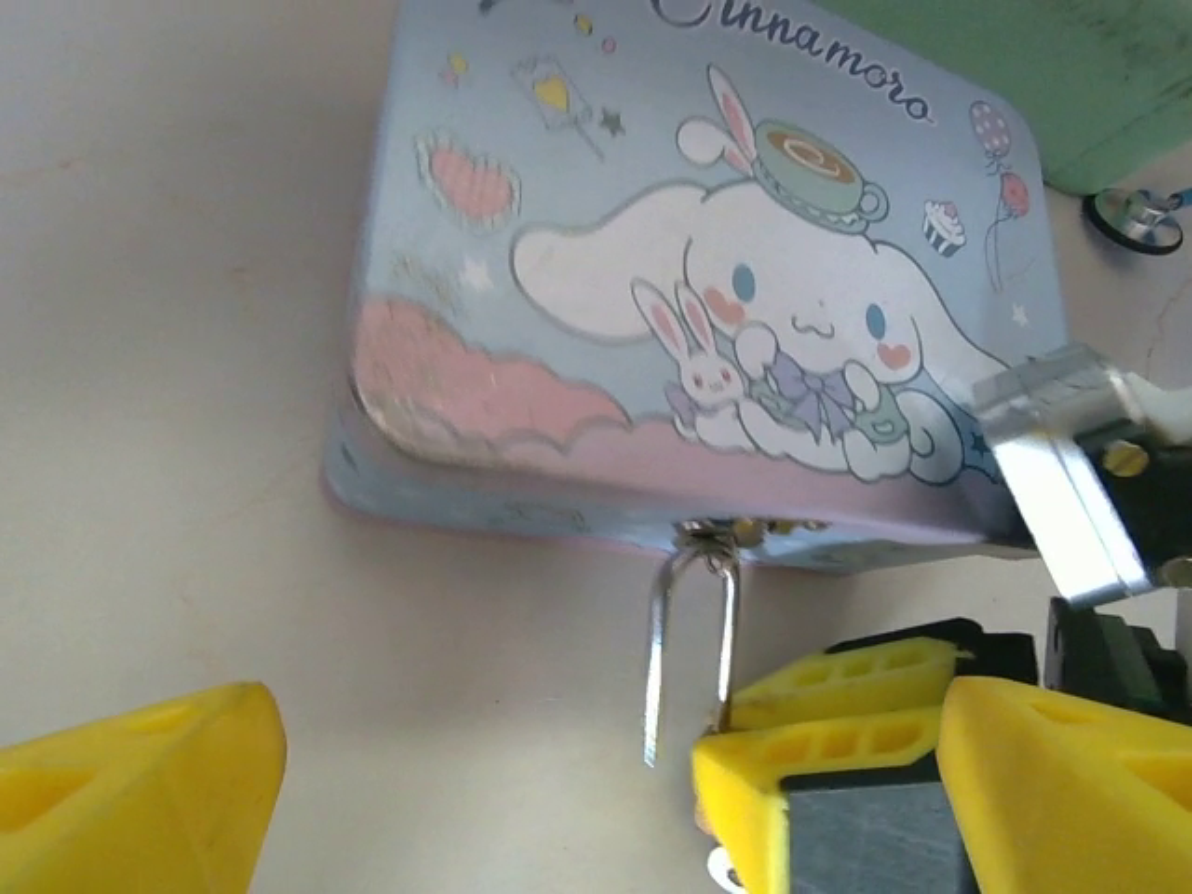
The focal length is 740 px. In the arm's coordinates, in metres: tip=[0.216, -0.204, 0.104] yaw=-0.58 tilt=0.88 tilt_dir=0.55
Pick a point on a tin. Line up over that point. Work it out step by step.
Tin: pixel (708, 241)
Spot straight below the gripper: (432, 706)
Offset right in the picture ≈ 0.029 m
Offset up in the picture ≈ 0.087 m
Picture right, in the arm's axes = (cos(yaw), sin(yaw)) = (cos(-0.58), sin(-0.58)) = (0.836, -0.548)
Picture up, in the arm's axes = (-sin(yaw), cos(yaw)) = (0.548, 0.836)
Move = offset right × picture right + offset up × picture up = 0.029 × (0.836, -0.548) + 0.087 × (0.548, 0.836) = (0.072, 0.057) m
Goal = tip + move = (0.216, -0.204) + (0.072, 0.057) = (0.288, -0.147) m
Distance to move = √(0.072² + 0.057²) = 0.092 m
Lined up already (within 0.02 m)? 0.092 ≥ 0.02, so no
